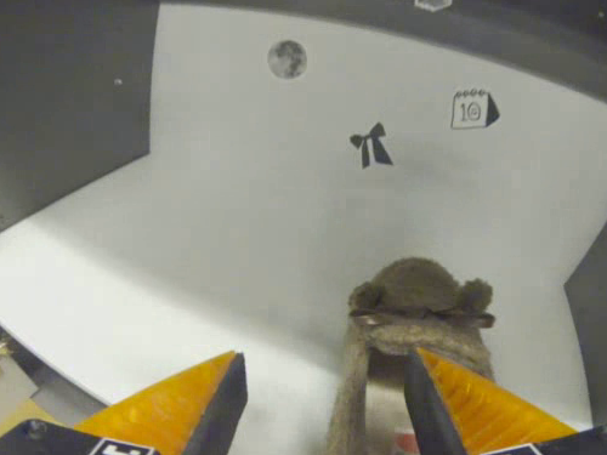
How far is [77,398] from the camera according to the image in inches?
13.10

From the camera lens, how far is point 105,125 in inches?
13.72

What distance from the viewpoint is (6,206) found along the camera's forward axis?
0.261 meters

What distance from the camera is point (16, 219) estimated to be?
276 millimetres

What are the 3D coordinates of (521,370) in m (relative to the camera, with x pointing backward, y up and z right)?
(-0.242, -0.126, 0.162)

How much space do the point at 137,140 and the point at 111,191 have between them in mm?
87

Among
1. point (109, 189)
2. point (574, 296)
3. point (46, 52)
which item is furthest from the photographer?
point (109, 189)

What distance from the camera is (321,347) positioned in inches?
9.73

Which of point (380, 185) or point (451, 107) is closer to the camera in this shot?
point (451, 107)

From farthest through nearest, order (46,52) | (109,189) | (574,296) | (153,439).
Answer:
(109,189) → (574,296) → (46,52) → (153,439)

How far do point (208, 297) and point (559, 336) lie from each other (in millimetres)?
296

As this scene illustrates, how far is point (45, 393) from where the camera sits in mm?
323

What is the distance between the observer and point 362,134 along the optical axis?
33.5 centimetres

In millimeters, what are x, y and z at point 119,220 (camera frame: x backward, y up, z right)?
(-324, 6, -167)

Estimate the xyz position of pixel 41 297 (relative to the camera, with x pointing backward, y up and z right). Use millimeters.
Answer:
(-231, -60, -191)

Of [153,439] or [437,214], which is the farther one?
[437,214]

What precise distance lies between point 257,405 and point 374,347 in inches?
3.46

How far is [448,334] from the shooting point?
6.43 inches

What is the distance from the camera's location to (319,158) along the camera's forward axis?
364 millimetres

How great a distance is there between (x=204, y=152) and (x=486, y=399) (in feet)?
1.253

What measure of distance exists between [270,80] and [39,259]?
272mm

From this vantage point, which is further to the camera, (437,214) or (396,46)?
(437,214)

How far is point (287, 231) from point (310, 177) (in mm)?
66
